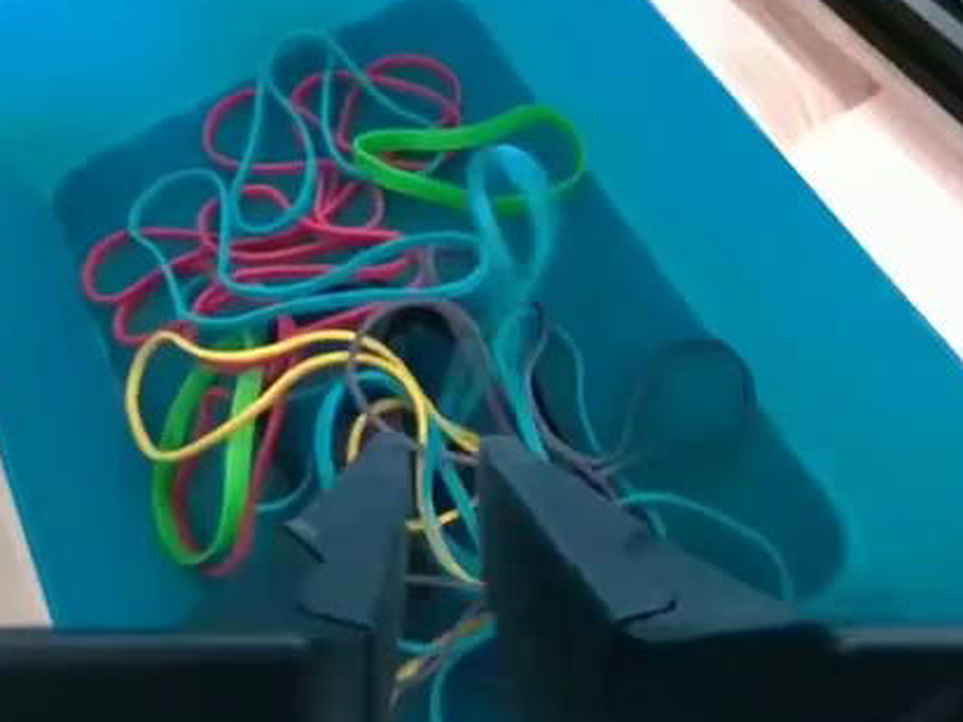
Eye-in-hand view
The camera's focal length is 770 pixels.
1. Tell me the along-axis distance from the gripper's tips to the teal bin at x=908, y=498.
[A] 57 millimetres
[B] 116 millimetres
[A] 57 millimetres
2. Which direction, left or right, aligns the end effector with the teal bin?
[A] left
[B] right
[B] right
